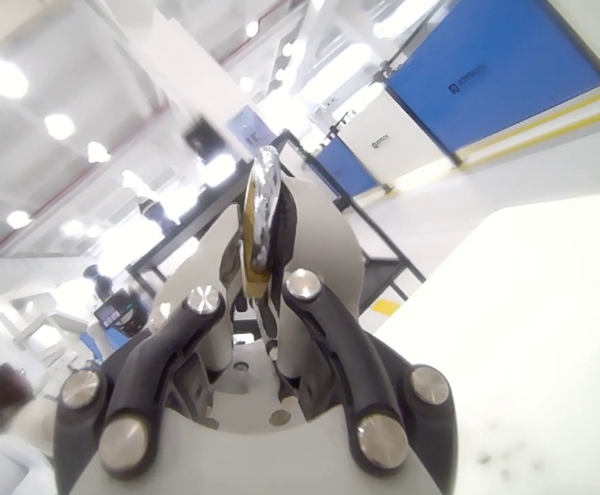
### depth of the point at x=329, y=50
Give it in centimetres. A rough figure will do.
~502 cm

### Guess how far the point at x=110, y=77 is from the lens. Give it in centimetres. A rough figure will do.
~338 cm

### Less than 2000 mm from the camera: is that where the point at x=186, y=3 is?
no

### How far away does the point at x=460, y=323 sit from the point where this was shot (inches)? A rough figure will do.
~20 in

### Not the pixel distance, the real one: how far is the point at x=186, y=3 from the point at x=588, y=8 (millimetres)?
~3233 mm

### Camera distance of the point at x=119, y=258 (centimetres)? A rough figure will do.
~541 cm

